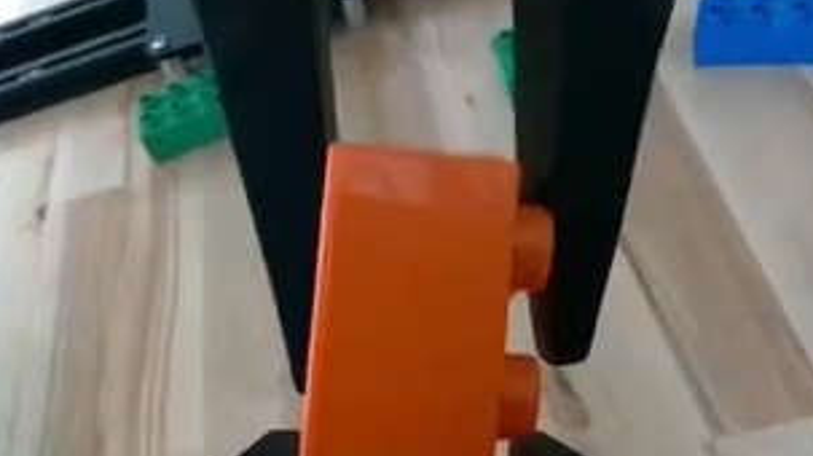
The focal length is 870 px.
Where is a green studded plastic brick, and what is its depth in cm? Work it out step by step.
Pixel: (181, 116)
Edges: (168, 87), (194, 149)
Apparent size = sqrt((194 - 168)**2 + (149 - 87)**2) = 67 px
Real size ~ 3.6 cm
Distance = focal length * real size / apparent size = 870 * 3.6 / 67 = 46.7 cm
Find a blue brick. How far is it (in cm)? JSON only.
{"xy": [771, 20], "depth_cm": 34.9}
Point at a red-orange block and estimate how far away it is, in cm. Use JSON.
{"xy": [419, 392], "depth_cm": 9.0}
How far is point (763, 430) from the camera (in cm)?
27.7
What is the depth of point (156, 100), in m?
0.448
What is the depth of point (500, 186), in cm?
9.0
